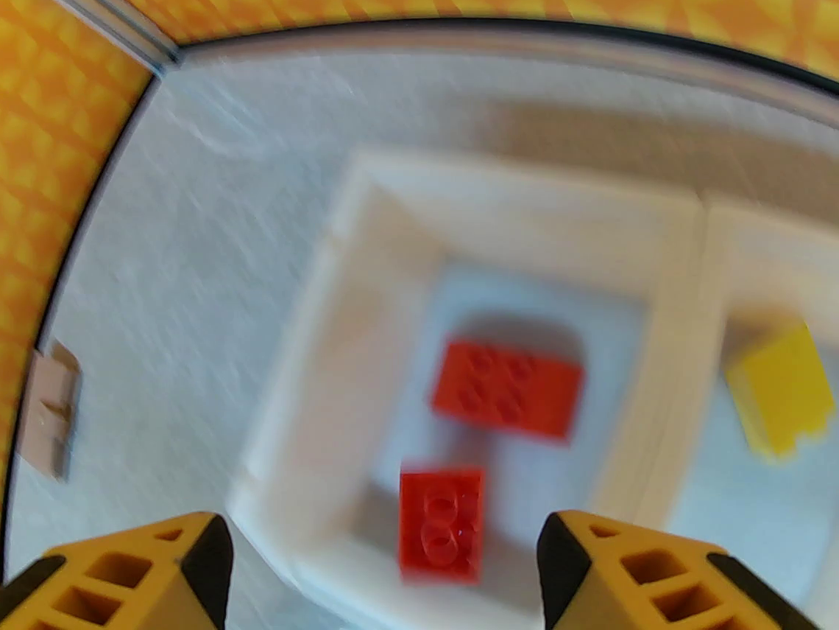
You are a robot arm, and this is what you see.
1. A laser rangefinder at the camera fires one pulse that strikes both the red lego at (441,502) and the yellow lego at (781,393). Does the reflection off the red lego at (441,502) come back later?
Yes.
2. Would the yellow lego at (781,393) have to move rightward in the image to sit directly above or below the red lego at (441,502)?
No.
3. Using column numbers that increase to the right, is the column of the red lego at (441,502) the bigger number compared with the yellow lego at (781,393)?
No.
